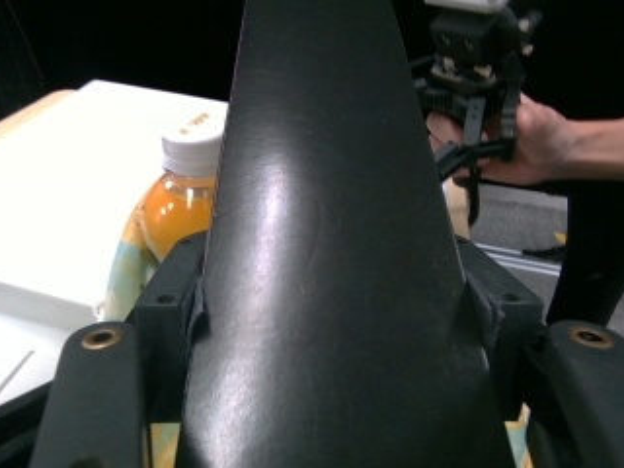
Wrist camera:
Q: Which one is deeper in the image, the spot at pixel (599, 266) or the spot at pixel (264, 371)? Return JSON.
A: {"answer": "spot at pixel (599, 266)"}
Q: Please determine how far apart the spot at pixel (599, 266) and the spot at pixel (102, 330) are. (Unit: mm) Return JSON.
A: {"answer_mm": 549}
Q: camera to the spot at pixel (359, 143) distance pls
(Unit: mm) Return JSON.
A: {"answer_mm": 100}
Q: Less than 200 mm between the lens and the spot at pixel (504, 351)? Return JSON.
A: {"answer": true}
